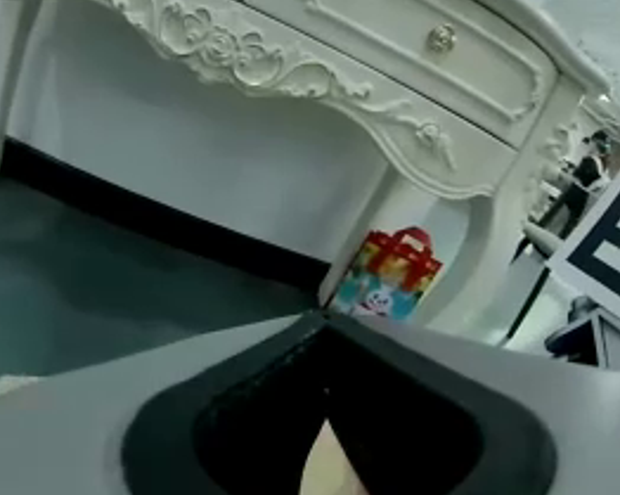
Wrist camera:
### What depth does the camera see the surface at [306, 252] at? Give it in mm. Answer in JSON.
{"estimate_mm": 985}

### the depth at the surface at [446, 346]? Give it in mm. Answer in JSON.
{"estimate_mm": 97}

### closer one? the surface at [285, 53] / the surface at [159, 117]
Answer in JSON.
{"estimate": "surface at [285, 53]"}

